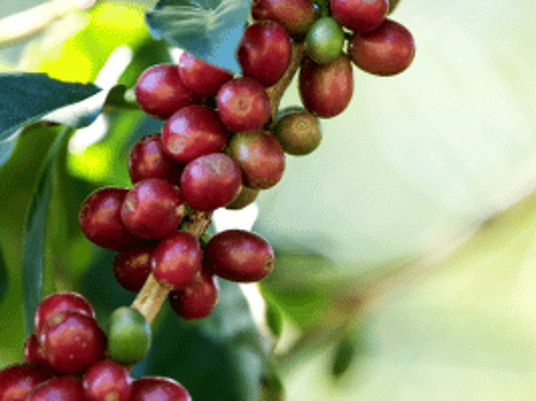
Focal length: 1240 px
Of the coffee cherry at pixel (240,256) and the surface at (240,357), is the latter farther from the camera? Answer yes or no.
yes
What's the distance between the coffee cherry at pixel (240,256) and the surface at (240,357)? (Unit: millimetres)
112 mm
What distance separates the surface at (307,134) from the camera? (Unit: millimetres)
268 mm
